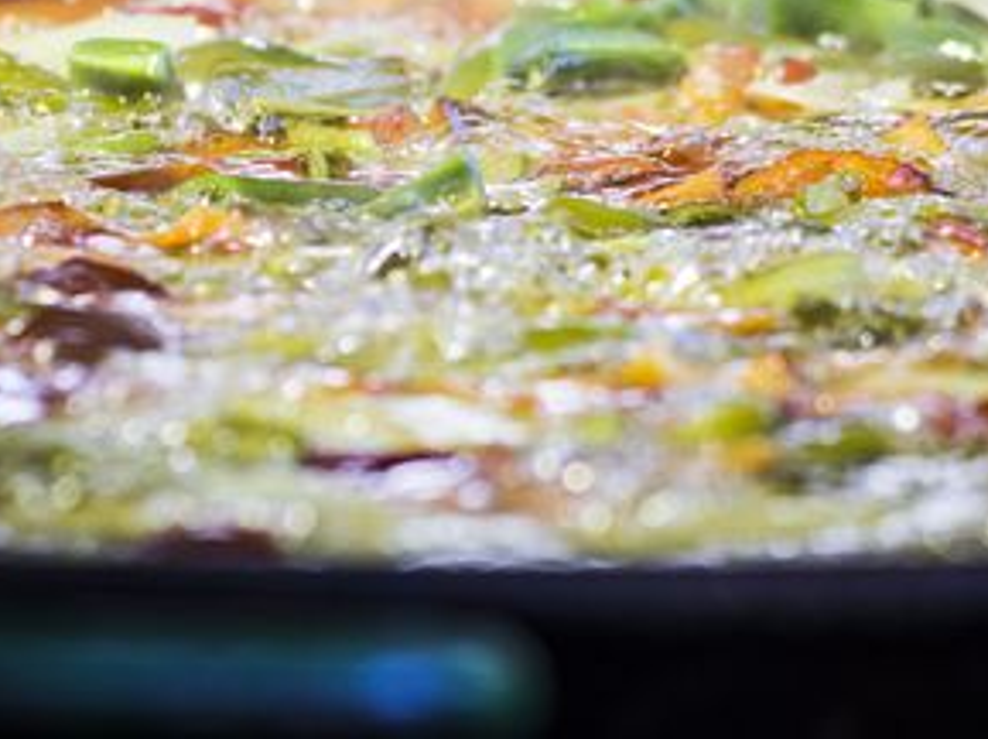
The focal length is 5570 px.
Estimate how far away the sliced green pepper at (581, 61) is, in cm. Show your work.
Edge pixels: (500, 57), (684, 57)
True size ≈ 3.6 cm
Size in pixels = 684 - 500 = 184 px
Depth = focal length * true size / size in pixels = 5570 * 3.6 / 184 = 109.0 cm
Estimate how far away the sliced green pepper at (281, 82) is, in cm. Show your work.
Edge pixels: (180, 82), (412, 82)
True size ≈ 4.5 cm
Size in pixels = 412 - 180 = 232 px
Depth = focal length * true size / size in pixels = 5570 * 4.5 / 232 = 108.0 cm
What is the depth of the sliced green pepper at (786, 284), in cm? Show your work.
Edge pixels: (724, 292), (865, 275)
True size ≈ 2.5 cm
Size in pixels = sqrt((865 - 724)^2 + (292 - 275)^2) = 142 px
Depth = focal length * true size / size in pixels = 5570 * 2.5 / 142 = 98.1 cm
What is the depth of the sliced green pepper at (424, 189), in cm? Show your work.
Edge pixels: (369, 203), (484, 196)
True size ≈ 2.1 cm
Size in pixels = sqrt((484 - 369)^2 + (203 - 196)^2) = 115 px
Depth = focal length * true size / size in pixels = 5570 * 2.1 / 115 = 101.7 cm
